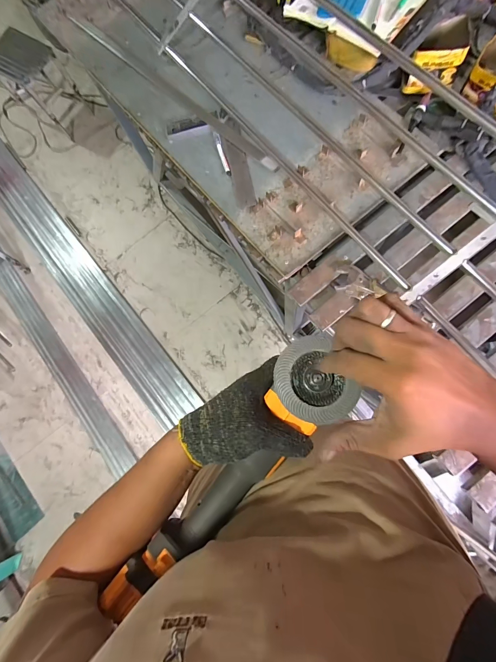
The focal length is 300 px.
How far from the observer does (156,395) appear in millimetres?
1528

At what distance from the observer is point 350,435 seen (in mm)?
270

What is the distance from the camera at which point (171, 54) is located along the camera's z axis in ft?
2.716

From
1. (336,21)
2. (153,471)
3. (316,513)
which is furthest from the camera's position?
(336,21)

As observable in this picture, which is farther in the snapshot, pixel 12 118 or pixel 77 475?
pixel 12 118

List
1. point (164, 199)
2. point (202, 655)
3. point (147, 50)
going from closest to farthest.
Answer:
1. point (202, 655)
2. point (147, 50)
3. point (164, 199)

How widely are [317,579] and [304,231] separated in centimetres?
63.8

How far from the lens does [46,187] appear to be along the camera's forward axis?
1.839 m

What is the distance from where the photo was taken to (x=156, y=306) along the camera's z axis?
1.648m

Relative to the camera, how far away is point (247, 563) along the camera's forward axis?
23.8 centimetres

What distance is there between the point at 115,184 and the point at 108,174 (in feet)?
0.247

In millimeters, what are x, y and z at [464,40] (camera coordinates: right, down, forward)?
(483, -648, 673)

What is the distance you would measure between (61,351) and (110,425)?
1.608 feet

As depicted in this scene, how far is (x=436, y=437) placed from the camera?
23.8cm

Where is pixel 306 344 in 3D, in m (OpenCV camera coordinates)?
(0.062, 0.015, 0.320)

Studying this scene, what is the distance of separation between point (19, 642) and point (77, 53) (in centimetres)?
124.2

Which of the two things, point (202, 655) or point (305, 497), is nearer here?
point (202, 655)

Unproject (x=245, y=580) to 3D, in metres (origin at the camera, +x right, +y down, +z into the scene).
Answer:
(-0.002, 0.186, 0.225)

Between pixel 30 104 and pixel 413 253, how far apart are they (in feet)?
7.496

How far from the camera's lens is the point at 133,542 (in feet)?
1.036

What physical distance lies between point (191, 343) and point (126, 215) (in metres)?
0.847

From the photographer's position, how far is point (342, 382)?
0.309 metres

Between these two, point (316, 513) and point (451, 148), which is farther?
point (451, 148)
